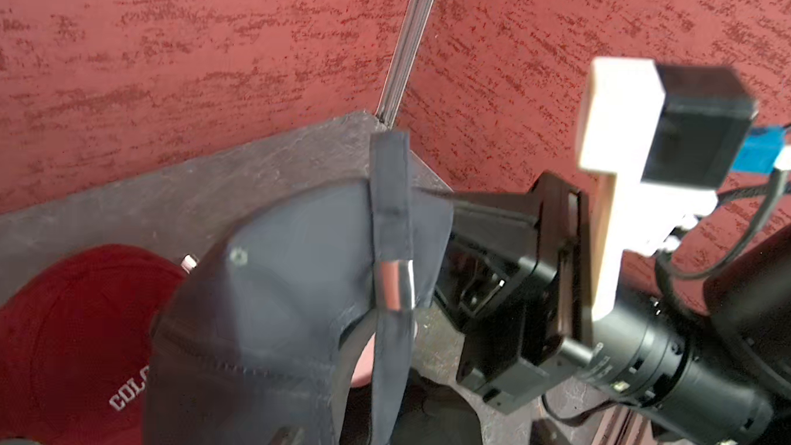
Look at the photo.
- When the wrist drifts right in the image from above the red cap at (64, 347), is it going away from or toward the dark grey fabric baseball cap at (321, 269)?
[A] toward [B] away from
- A
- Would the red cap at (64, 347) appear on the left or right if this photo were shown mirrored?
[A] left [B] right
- B
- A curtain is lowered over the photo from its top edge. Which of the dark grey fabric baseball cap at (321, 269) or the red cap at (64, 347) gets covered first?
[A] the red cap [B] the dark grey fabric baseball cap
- B
